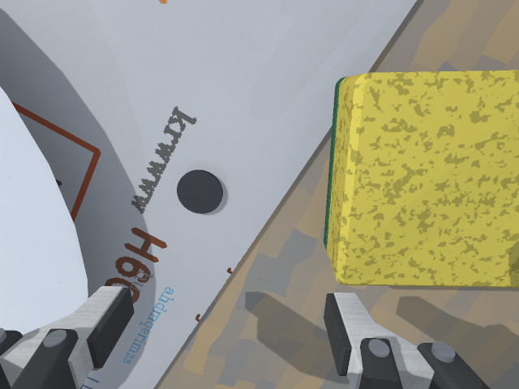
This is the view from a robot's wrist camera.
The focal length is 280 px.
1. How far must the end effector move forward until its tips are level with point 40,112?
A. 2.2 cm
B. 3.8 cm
B. 3.8 cm
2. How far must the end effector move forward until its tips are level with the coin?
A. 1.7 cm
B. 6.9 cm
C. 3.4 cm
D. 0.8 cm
C. 3.4 cm
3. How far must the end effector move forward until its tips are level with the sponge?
0.7 cm
